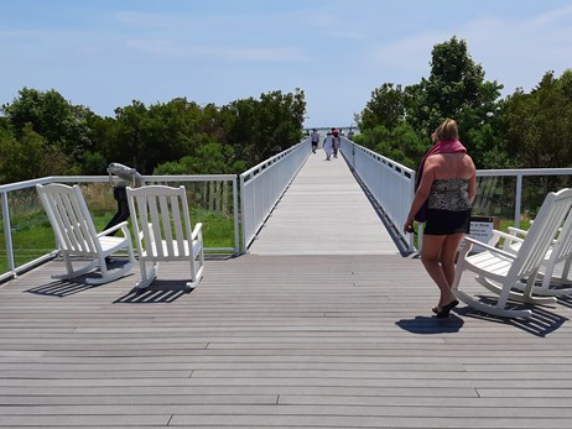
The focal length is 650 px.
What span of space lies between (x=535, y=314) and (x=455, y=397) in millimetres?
2068

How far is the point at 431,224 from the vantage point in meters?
5.18

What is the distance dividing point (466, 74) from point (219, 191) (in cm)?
3117

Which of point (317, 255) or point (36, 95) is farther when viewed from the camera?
point (36, 95)

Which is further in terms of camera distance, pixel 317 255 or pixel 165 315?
pixel 317 255

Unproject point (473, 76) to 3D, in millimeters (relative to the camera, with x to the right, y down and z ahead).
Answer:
(10531, -7768, 36598)

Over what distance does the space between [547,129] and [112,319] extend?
25.8 m

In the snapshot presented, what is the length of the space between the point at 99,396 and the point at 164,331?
4.33 ft

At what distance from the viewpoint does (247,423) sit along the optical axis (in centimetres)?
339

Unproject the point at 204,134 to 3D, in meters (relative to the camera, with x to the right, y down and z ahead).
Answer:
(-5.23, -5.18, 42.16)

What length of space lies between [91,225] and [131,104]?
38273 millimetres

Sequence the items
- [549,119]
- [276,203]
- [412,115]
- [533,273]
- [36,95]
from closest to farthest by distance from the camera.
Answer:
[533,273]
[276,203]
[549,119]
[412,115]
[36,95]

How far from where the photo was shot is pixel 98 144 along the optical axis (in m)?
45.0

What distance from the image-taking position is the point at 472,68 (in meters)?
36.7

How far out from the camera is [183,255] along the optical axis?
6.50 m

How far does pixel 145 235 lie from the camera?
6446 millimetres

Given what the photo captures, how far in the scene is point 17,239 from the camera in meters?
7.56

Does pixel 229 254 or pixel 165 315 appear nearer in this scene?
pixel 165 315

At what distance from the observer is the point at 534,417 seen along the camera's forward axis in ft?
11.2

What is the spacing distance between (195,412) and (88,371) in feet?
3.50

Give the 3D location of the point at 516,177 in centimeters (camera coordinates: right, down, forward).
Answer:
(288, -46, 806)

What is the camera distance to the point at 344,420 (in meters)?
3.39

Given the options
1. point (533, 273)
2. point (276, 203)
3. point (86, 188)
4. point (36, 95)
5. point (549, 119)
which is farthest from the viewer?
point (36, 95)
